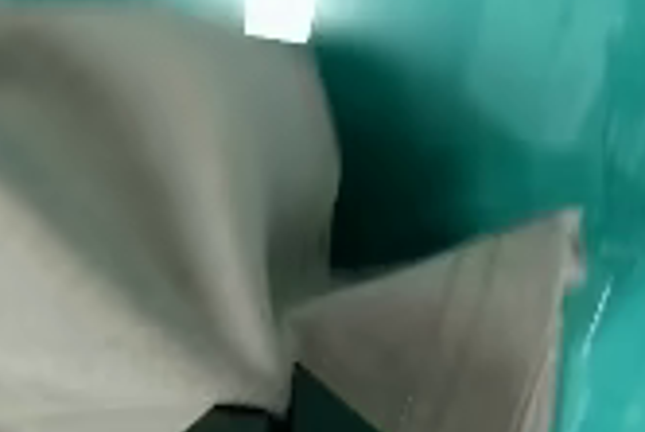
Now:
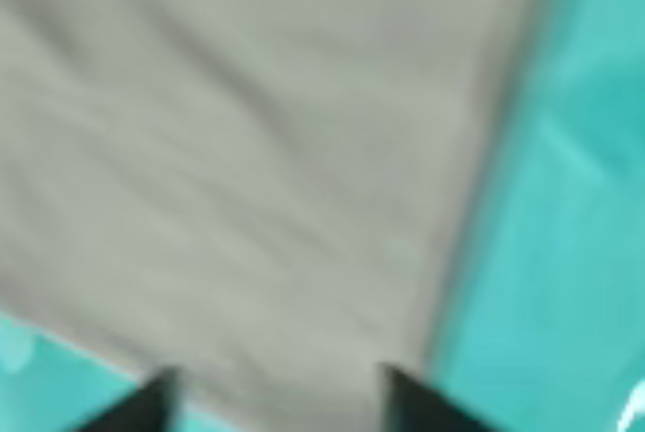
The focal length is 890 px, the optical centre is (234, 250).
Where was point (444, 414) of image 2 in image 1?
on the gripper
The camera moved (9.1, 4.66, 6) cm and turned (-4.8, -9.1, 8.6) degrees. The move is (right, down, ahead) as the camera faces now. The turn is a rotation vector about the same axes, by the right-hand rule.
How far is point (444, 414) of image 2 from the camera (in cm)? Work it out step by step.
Same point in image 1: it moves with the camera, so can't triangulate
Estimated depth ≈ 13.9 cm
